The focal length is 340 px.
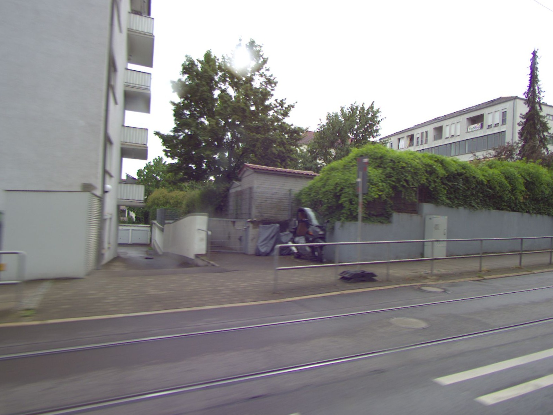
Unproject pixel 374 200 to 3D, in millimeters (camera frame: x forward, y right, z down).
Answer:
(11523, 3287, -231)

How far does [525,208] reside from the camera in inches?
621

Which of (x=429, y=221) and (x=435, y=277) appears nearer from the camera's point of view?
(x=435, y=277)

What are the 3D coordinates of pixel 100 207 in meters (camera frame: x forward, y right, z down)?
(10.24, -5.38, 0.01)

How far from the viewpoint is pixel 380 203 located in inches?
458

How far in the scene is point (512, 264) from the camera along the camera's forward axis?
10.1 metres

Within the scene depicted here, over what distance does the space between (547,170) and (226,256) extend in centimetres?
1627

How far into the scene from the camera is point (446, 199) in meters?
12.7

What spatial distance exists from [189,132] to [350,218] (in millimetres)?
12952

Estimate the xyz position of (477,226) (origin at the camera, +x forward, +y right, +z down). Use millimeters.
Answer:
(13860, 8012, 734)

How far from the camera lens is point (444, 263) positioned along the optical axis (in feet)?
34.0

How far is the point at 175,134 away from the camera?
62.9 ft

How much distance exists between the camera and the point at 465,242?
13498mm

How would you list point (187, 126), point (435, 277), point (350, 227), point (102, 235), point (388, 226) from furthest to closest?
point (187, 126), point (102, 235), point (388, 226), point (350, 227), point (435, 277)

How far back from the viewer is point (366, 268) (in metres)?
8.04

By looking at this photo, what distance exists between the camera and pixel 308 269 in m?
8.85

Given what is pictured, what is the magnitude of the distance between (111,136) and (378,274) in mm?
11417

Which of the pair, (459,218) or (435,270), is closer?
(435,270)

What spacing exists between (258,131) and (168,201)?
34.6 metres

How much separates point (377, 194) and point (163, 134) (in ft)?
41.4

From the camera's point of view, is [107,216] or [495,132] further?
[495,132]

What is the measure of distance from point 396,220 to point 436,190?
229 centimetres

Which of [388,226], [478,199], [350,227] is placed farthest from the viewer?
[478,199]
